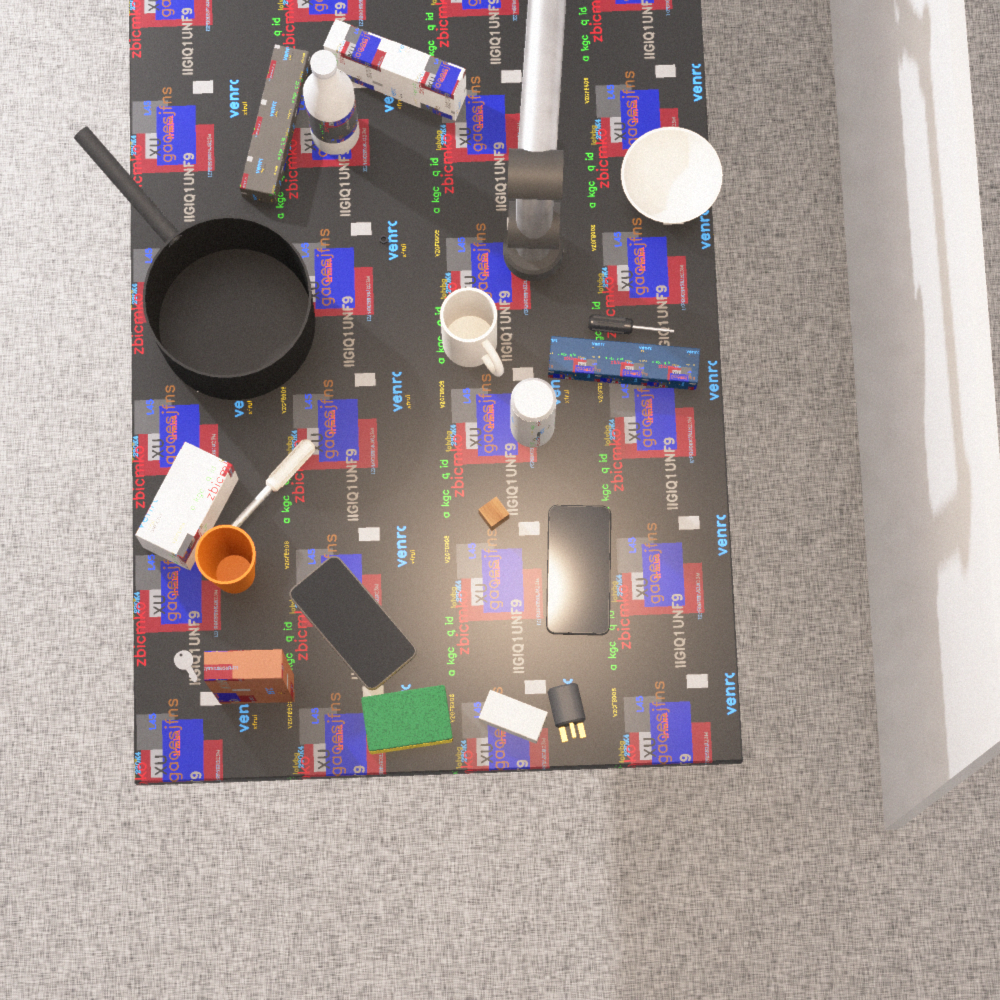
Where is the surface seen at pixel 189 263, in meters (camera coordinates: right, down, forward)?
(-0.380, -0.290, 3.393)

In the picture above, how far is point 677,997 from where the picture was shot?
3977 mm

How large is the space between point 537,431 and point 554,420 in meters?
0.04

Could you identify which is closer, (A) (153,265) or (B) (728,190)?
(A) (153,265)

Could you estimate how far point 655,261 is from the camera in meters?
3.40

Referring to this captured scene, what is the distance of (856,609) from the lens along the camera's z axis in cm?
410.1

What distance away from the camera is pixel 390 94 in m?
3.44

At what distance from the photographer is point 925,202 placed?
3468mm

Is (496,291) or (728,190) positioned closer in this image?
(496,291)

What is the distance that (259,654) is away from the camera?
3.11 meters

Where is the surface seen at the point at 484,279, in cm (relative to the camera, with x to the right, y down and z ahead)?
(-1.9, -27.0, 339.7)

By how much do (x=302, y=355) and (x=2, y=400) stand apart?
3.202 feet

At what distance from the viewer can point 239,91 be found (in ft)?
11.32

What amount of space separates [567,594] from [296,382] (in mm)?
421

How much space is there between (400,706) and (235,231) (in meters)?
0.61

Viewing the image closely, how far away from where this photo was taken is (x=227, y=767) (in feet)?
10.71
